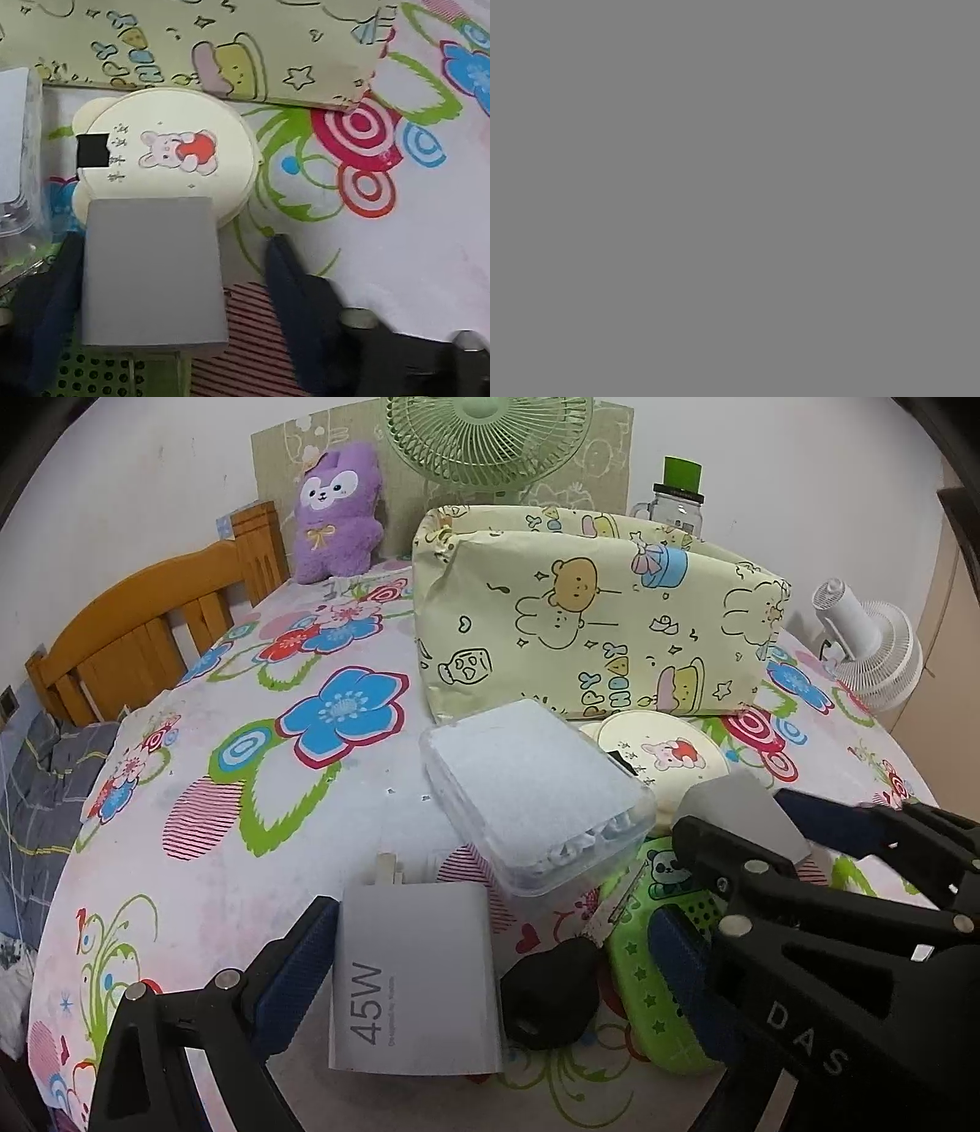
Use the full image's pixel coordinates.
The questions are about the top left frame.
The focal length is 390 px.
### Between the round cream compact @ (172, 151) and the grey adapter block @ (150, 270), which is at greater depth?
Depth comparison of the round cream compact @ (172, 151) and the grey adapter block @ (150, 270): the farther is the round cream compact.

### what's the gap in depth from the spot at pixel (419, 351) to the spot at pixel (126, 367)
The spot at pixel (126, 367) sits deeper in the scene than the spot at pixel (419, 351), by 38 mm.

### Camera-to-spot at pixel (53, 51) range?
The camera's distance to the spot at pixel (53, 51) comes out to 151 mm.

### How far away does the spot at pixel (430, 31) sit from the point where this was shot?
The estimated depth of the spot at pixel (430, 31) from the camera is 254 mm.

